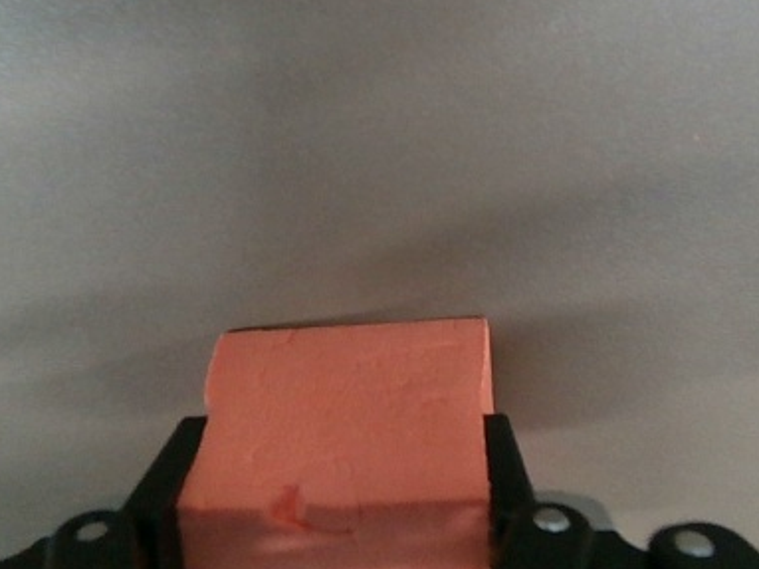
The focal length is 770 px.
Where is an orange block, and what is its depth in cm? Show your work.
Position in the image: (335, 490)
Endpoints: (187, 480), (486, 480)
Span in pixels = 486 - 187 = 299 px
True span ≈ 5.2 cm
Depth = focal length * true span / span in pixels = 770 * 5.2 / 299 = 13.4 cm
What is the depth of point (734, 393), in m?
0.179
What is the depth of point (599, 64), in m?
0.155
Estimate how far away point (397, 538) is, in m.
0.126
